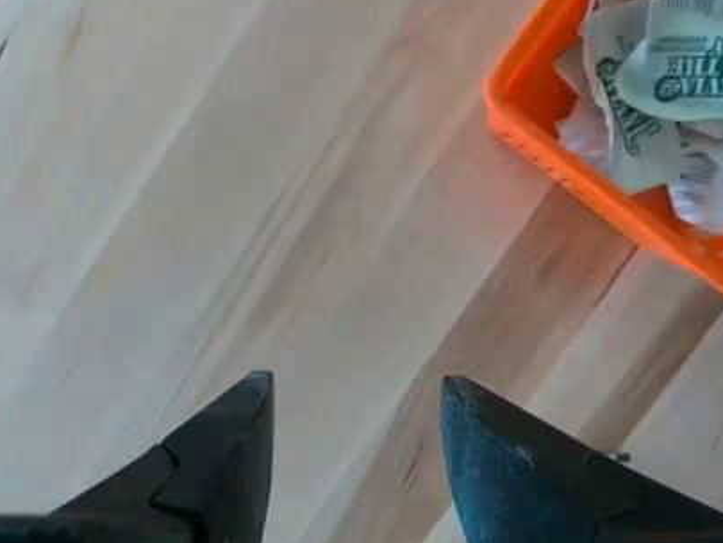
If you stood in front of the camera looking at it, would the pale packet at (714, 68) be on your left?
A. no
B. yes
B
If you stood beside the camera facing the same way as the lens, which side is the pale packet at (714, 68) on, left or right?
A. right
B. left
A
